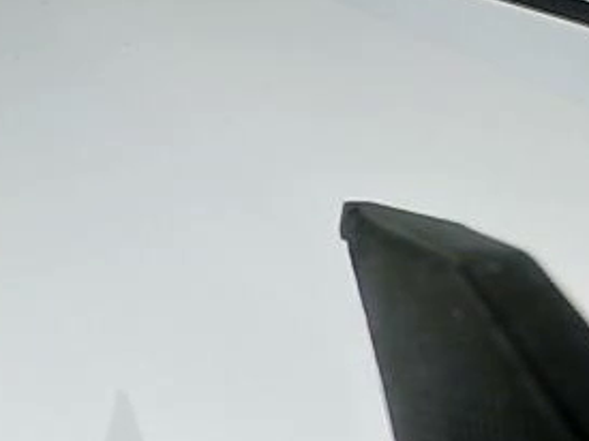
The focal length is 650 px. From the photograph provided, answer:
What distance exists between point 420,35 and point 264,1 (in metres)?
0.120

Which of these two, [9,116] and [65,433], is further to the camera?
[9,116]

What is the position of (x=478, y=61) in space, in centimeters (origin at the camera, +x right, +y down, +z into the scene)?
(12.6, -11.3, 49.0)

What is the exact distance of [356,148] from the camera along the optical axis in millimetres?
381

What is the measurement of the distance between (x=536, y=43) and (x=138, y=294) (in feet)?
1.280

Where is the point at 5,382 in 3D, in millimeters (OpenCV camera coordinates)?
(-105, 60, 226)

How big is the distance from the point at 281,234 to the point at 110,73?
0.166 meters

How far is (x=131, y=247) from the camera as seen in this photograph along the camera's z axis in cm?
28.8

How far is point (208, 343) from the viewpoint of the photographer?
0.850ft

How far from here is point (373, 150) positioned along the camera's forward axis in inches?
15.05

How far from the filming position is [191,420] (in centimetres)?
23.4

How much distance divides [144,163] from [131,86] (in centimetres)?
7.7

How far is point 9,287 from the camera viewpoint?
0.256 meters

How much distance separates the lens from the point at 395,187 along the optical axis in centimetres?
36.0

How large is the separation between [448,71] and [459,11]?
0.357 ft

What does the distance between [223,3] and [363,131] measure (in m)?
0.178

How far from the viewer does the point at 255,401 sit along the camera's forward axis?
0.805 feet

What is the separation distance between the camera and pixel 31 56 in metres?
0.391

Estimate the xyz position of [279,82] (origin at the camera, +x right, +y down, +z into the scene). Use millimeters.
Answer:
(-10, -89, 422)
